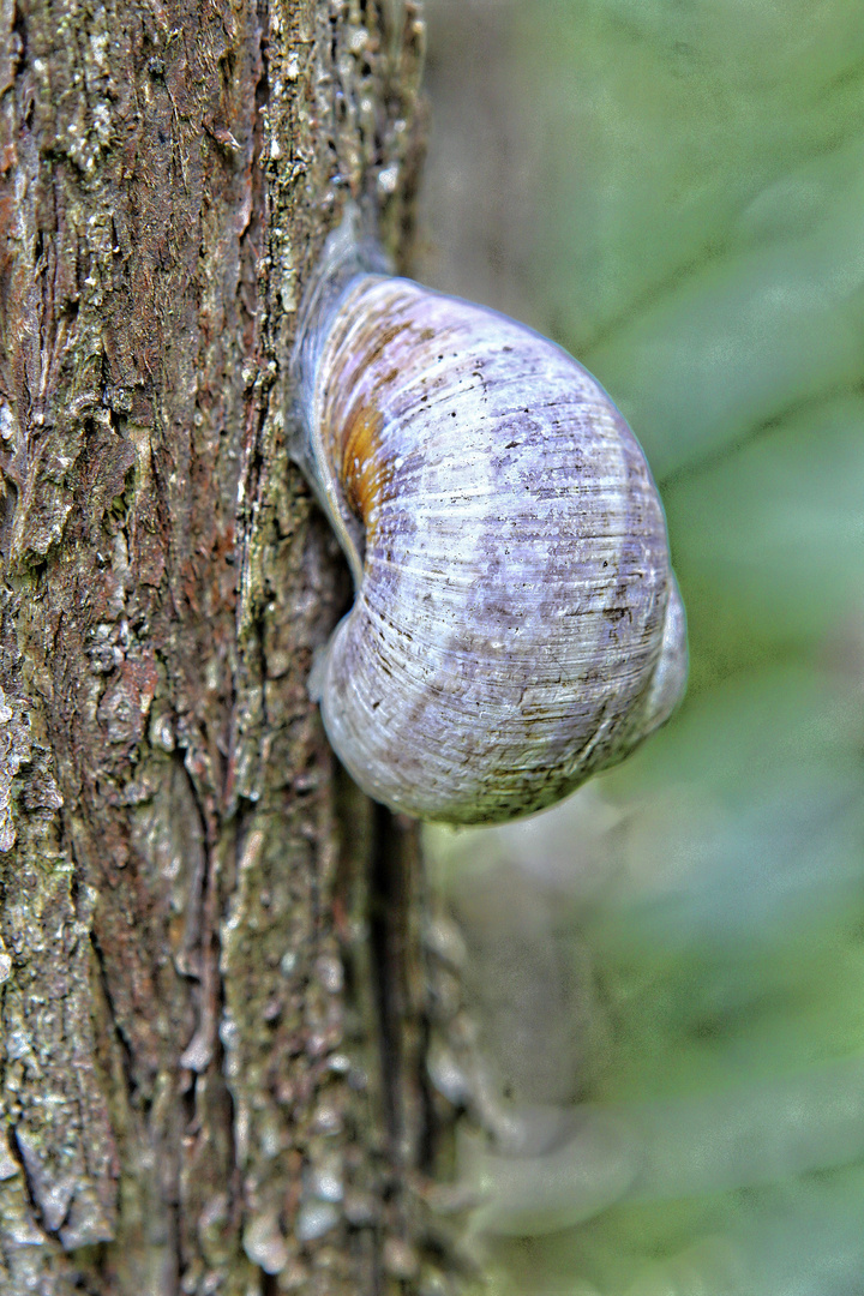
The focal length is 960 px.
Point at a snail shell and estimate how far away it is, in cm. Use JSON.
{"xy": [475, 552], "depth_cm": 6.1}
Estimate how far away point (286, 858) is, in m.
0.083
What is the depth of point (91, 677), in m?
0.071
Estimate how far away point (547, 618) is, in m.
0.062
